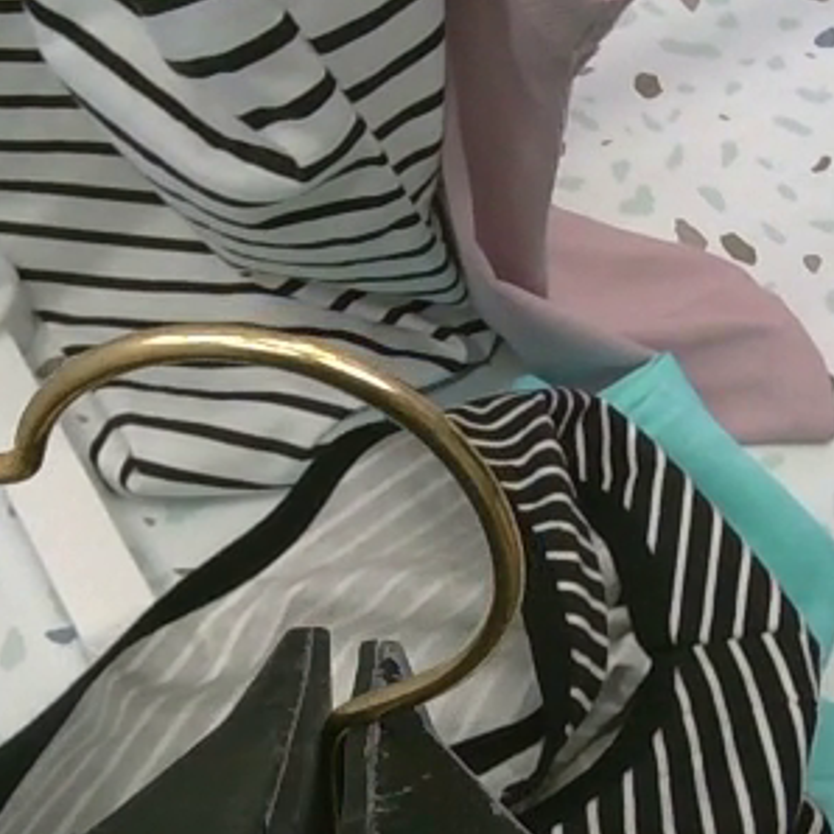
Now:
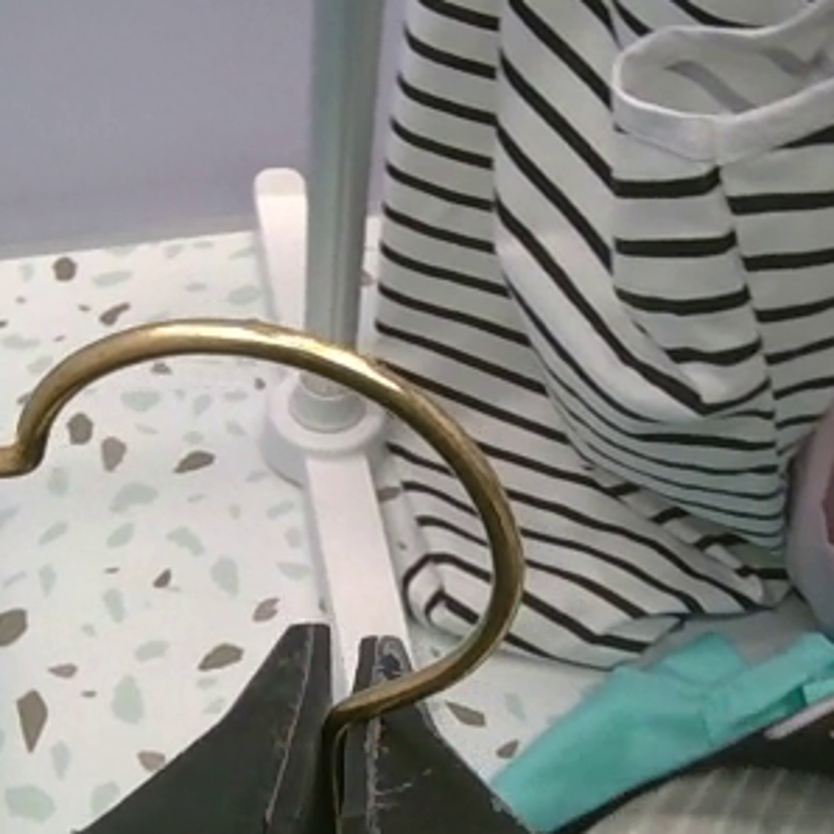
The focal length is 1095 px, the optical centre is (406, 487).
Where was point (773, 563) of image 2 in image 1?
[468, 316]
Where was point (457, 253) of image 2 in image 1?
[18, 72]
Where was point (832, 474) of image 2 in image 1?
[475, 206]
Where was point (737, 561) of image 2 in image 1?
[432, 325]
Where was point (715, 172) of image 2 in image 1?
out of view
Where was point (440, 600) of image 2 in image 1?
[133, 466]
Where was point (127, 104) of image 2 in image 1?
out of view
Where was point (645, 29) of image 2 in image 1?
out of view
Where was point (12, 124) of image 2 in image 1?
out of view
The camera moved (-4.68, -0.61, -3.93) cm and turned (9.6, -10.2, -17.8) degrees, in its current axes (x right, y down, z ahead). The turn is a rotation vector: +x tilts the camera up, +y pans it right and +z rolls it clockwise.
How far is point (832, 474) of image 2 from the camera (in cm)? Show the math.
In image 1: (475, 206)
Lens distortion: small
Corrected for the turn = (475, 206) rotated by (-9.6, 10.2, 17.8) degrees = (724, 452)
Shift in x = 724 - 832 = -108 px
Pixels from centre = 724 - 406 = 318 px
Depth = (focal length * move right - pixels from centre * move ahead) / shift = (1095 * (-4.68) - 318 * (-3.93)) / (-108) = (-5124.6 - (-1249.74)) / (-108) = -3874.86 / (-108) = 35.9 cm
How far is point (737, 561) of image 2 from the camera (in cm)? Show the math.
In image 1: (432, 325)
Lens distortion: small
Corrected for the turn = (432, 325) rotated by (-9.6, 10.2, 17.8) degrees = (647, 552)
Shift in x = 647 - 737 = -90 px
Pixels from centre = 647 - 406 = 241 px
Depth = (focal length * move right - pixels from centre * move ahead) / shift = (1095 * (-4.68) - 241 * (-3.93)) / (-90) = (-5124.6 - (-947.13)) / (-90) = -4177.47 / (-90) = 46.4 cm
